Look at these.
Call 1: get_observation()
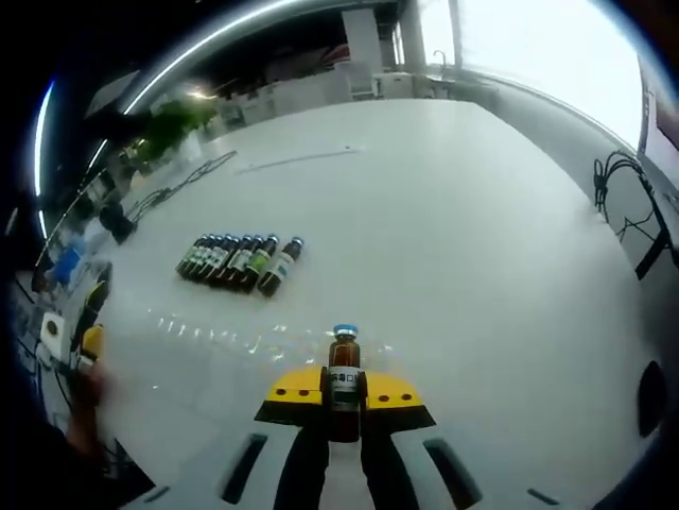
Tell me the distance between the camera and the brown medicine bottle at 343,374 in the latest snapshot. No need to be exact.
10 cm
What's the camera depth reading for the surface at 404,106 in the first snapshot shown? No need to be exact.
64 cm
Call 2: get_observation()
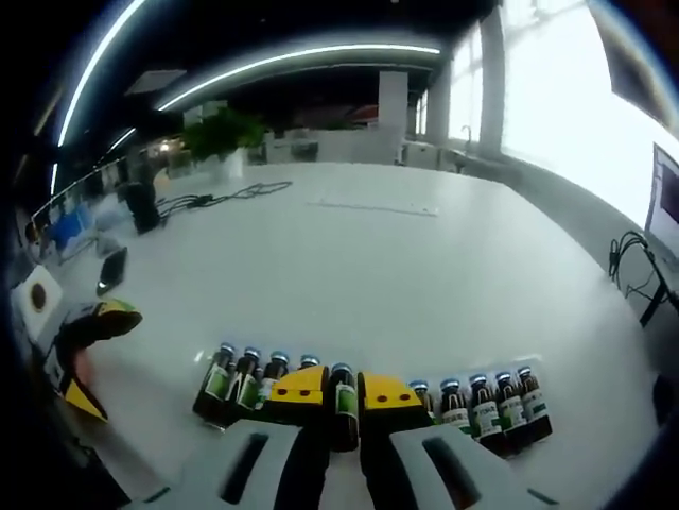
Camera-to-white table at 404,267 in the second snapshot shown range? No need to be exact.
29 cm
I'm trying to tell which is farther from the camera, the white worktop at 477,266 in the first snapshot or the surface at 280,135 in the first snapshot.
The surface at 280,135 in the first snapshot
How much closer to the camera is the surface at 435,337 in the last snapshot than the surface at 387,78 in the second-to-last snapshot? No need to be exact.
185 cm
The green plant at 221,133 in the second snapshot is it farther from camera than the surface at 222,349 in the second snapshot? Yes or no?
Yes
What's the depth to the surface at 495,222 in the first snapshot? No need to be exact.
22 cm
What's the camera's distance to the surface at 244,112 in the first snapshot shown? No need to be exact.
342 cm
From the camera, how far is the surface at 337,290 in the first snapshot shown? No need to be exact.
20 cm
